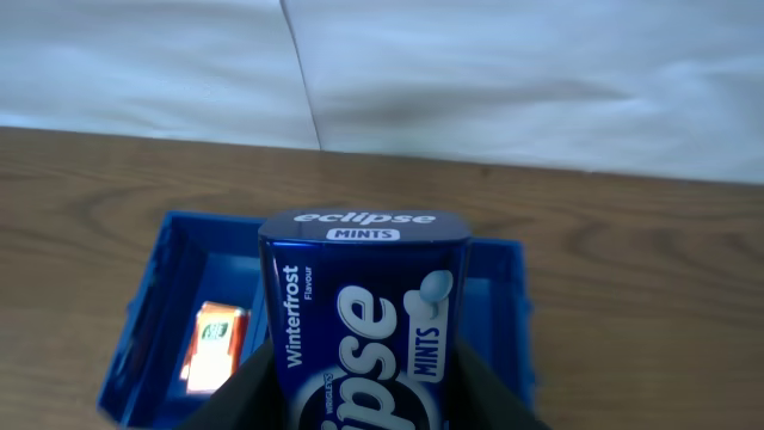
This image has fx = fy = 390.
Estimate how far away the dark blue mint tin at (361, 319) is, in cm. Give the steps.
True size ≈ 3.4 cm
Endpoints: (269, 319), (456, 319)
Size in pixels = 456 − 269 = 187 px
Depth = focal length × true size / size in pixels = 390 × 3.4 / 187 = 7.1 cm
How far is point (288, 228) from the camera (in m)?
0.071
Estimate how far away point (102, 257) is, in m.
0.401
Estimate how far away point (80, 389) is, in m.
0.344
